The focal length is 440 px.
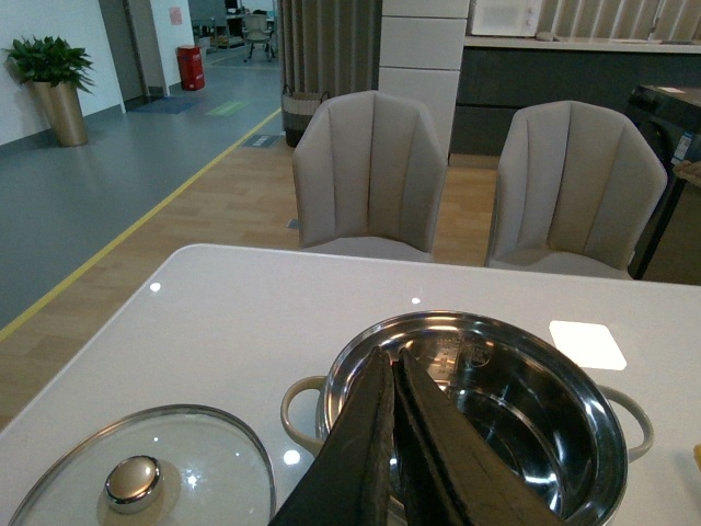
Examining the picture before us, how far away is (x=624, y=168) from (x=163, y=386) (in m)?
1.387

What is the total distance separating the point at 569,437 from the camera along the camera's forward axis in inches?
15.17

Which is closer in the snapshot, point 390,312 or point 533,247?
point 390,312

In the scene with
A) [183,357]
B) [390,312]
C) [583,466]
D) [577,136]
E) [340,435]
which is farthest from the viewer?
[577,136]

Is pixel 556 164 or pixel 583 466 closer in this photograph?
pixel 583 466

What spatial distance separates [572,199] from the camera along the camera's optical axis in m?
1.401

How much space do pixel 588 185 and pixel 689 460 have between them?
107.4 cm

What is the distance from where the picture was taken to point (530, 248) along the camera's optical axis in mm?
1486

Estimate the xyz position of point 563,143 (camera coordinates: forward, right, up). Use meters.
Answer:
(1.353, 0.667, 0.395)

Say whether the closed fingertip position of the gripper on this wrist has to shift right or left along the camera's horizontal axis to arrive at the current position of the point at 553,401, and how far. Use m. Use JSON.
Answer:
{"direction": "right", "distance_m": 0.183}

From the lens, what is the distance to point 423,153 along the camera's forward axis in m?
1.363

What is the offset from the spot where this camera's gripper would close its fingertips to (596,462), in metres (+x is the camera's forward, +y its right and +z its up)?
(0.241, 0.187, -0.131)

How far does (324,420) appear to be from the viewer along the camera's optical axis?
0.360m

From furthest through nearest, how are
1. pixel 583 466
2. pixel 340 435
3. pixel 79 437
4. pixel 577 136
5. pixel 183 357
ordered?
pixel 577 136 > pixel 183 357 > pixel 79 437 > pixel 583 466 > pixel 340 435

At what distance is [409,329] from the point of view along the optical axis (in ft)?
1.451

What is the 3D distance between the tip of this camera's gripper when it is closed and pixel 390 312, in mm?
613

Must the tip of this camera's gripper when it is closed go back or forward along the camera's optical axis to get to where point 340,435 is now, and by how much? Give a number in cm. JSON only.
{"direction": "back", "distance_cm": 3.1}

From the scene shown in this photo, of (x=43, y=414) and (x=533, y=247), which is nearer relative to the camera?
(x=43, y=414)

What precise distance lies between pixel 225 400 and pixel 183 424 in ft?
0.184

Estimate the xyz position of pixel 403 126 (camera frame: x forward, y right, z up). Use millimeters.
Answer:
(1389, 173, 456)

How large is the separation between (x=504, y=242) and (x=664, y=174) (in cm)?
48.2

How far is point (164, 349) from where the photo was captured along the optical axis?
629 mm

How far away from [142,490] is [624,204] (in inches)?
57.54

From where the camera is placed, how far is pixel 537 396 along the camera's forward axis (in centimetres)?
42.1

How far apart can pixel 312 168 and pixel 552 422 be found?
113.6 cm

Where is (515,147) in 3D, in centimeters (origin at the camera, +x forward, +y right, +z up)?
(131.1, 50.0, 36.9)

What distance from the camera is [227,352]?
0.624 meters
